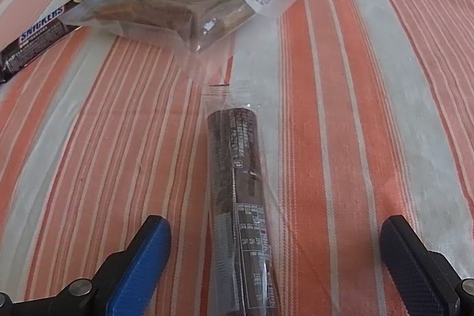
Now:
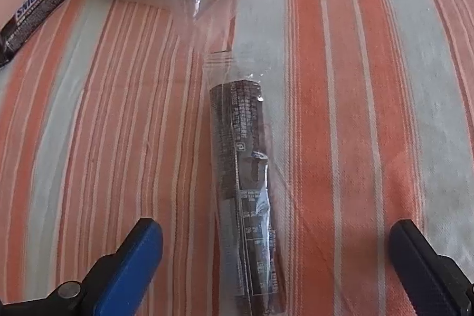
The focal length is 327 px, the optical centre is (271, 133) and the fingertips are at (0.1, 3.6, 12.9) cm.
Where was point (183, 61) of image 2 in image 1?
[181, 94]
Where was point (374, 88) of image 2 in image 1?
[362, 123]
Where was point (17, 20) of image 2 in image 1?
[20, 43]
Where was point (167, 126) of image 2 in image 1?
[161, 150]
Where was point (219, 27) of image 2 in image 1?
[217, 65]
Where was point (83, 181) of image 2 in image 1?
[69, 198]
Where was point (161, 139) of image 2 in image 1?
[154, 162]
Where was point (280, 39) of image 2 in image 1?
[274, 80]
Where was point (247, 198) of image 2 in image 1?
[244, 211]
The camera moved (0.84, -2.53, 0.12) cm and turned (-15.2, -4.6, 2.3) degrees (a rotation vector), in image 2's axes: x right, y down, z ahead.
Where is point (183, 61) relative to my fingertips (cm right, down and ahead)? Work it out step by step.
In image 1: (181, 94)
Lens distortion: small
Without the rotation = (181, 94) rotated by (15.2, 4.6, -2.3) degrees = (200, 6)
Disparity in y = 6 - 61 = -55 px
Pixels from centre = 6 - 133 = -127 px
Depth = (focal length × move down - pixels from centre × move ahead) / disparity = (327 × (-2.53) - (-127) × 0.12) / (-55) = (-827.31 - (-15.24)) / (-55) = -812.07 / (-55) = 14.8 cm
Right of the camera ≈ -4.2 cm
Down from the camera ≈ -3.4 cm
Offset = (right, down, depth) - fingertips = (-4.2, -3.4, 14.8) - (0.1, 3.6, 12.9) = (-4.3, -7.0, 1.9) cm
Between the fingers? no
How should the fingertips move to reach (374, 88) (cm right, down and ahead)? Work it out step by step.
In image 1: (362, 123)
Lens distortion: small
Without the rotation = (362, 123) rotated by (15.2, 4.6, -2.3) degrees = (394, 27)
Disparity in y = 27 - 88 = -61 px
Pixels from centre = 27 - 133 = -106 px
Depth = (focal length × move down - pixels from centre × move ahead) / disparity = (327 × (-2.53) - (-106) × 0.12) / (-61) = (-827.31 - (-12.72)) / (-61) = -814.59 / (-61) = 13.4 cm
Right of the camera ≈ 4.4 cm
Down from the camera ≈ -1.9 cm
Offset = (right, down, depth) - fingertips = (4.4, -1.9, 13.4) - (0.1, 3.6, 12.9) = (4.3, -5.5, 0.5) cm
Between the fingers? no
